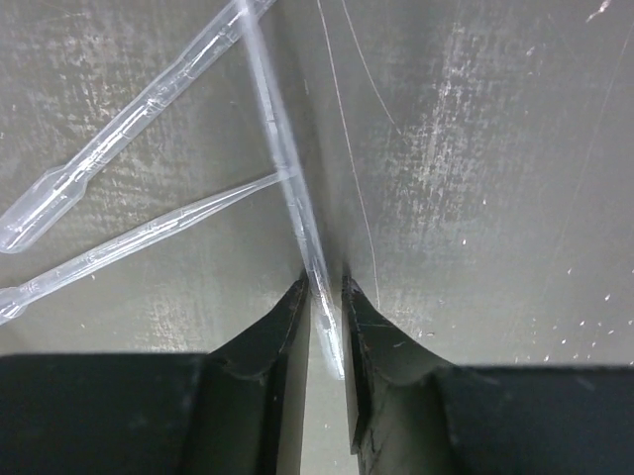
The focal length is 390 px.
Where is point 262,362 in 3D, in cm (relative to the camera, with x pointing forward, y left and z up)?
(7.1, 1.1, -2.3)

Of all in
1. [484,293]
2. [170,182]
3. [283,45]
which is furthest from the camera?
[484,293]

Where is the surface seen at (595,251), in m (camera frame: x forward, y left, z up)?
(0.145, -0.104, -0.005)

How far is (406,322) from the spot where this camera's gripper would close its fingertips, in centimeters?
4.0

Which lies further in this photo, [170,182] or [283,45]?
[170,182]

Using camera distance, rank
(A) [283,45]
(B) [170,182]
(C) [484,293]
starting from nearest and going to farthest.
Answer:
(A) [283,45] < (B) [170,182] < (C) [484,293]

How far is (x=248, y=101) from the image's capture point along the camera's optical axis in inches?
4.42

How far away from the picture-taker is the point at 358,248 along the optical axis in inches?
5.57

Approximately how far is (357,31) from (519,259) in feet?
0.331

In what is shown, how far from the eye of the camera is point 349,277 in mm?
145

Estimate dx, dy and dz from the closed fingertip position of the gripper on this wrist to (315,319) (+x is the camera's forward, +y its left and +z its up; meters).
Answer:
(0.010, 0.004, -0.014)

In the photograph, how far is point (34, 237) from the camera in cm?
13.5

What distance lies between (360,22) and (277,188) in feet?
0.178

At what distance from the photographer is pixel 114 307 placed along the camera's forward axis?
15.3 centimetres

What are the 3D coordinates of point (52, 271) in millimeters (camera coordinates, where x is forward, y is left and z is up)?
(143, 101, -13)

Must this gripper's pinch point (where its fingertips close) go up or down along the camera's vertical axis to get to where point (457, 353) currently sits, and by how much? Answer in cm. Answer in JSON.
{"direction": "down", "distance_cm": 3.3}

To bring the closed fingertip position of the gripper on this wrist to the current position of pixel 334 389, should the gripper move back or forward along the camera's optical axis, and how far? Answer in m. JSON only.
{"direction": "forward", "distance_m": 0.036}

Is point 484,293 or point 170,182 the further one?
point 484,293

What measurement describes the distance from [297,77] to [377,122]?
27 millimetres

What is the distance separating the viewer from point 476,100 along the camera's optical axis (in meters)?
0.114

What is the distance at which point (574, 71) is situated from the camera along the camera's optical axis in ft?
0.361

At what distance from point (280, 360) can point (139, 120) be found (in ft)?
0.279

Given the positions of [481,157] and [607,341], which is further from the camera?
[607,341]

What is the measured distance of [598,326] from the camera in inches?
6.56

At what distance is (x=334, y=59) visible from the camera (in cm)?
10.7

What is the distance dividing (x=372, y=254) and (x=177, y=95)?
0.083m
